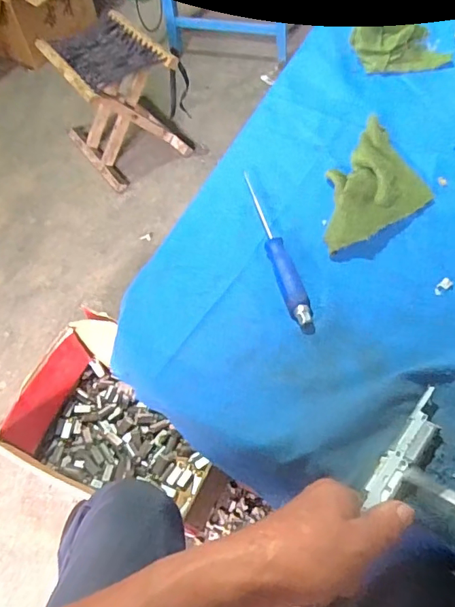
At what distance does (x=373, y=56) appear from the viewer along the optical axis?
59.6 cm

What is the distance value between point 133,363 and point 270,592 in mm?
207

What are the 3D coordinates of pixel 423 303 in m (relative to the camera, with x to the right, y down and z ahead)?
(0.170, 0.000, 0.420)

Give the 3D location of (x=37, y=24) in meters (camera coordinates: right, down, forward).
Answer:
(-0.672, -0.983, 1.710)

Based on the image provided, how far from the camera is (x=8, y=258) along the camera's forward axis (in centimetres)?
132.9

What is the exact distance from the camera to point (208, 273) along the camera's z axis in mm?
447

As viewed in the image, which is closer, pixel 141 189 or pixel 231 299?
pixel 231 299

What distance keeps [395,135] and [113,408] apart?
76.5cm

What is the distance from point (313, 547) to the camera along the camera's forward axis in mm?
272

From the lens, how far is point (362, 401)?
359mm

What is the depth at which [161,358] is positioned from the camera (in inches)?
15.87

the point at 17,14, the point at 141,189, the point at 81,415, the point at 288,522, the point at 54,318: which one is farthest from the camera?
the point at 17,14

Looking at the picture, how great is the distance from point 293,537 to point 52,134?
1624 millimetres

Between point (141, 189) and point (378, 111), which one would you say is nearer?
point (378, 111)

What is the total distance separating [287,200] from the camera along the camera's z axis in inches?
19.45

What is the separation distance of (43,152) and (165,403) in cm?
141.1

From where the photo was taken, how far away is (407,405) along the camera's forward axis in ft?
1.190

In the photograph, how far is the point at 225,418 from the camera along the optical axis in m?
0.373

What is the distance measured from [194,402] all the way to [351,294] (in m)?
0.166

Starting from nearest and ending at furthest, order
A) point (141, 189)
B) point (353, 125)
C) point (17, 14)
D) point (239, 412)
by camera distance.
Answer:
point (239, 412), point (353, 125), point (141, 189), point (17, 14)

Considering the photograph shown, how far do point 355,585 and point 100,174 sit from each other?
1378mm

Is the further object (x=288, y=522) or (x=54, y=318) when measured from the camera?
(x=54, y=318)

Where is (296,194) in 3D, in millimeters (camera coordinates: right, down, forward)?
(71, -112, 498)
